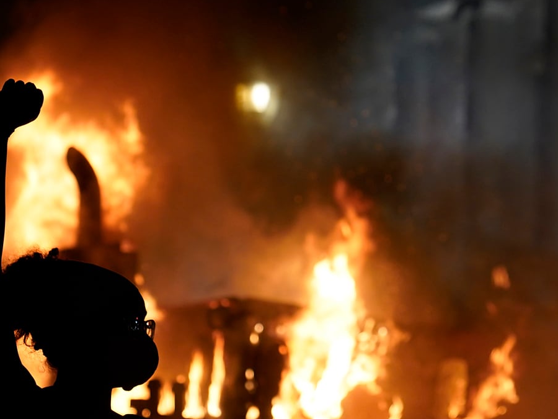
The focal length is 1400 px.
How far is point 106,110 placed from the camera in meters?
15.4

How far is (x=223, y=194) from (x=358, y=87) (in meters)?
9.37

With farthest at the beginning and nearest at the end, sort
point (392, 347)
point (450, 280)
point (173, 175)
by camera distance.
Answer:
point (450, 280)
point (173, 175)
point (392, 347)

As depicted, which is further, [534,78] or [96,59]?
[534,78]

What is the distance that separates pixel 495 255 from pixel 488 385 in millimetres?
11354

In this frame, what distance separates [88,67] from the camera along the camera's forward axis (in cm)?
1517

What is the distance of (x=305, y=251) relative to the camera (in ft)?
71.6

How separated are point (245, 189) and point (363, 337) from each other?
473 inches

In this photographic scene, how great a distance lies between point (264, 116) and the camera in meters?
26.7

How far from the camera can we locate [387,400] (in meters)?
14.2

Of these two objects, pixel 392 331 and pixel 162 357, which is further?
pixel 392 331

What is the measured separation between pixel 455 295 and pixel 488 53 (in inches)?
221

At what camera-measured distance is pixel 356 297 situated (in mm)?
14538

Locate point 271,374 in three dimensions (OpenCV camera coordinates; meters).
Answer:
(-0.05, 1.17, 9.94)

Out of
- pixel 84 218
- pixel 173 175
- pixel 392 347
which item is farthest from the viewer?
pixel 173 175

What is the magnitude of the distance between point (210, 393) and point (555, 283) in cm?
1546

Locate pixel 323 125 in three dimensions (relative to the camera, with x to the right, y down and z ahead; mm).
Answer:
(919, -1721, 28685)

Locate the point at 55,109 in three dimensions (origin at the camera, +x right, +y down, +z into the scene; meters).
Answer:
(-2.33, -1.04, 14.81)

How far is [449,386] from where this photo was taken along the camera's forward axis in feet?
49.2

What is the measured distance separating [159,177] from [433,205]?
36.1 feet

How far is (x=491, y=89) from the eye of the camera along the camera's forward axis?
90.3 feet

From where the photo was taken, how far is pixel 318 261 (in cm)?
1649

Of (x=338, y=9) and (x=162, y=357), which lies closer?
(x=162, y=357)
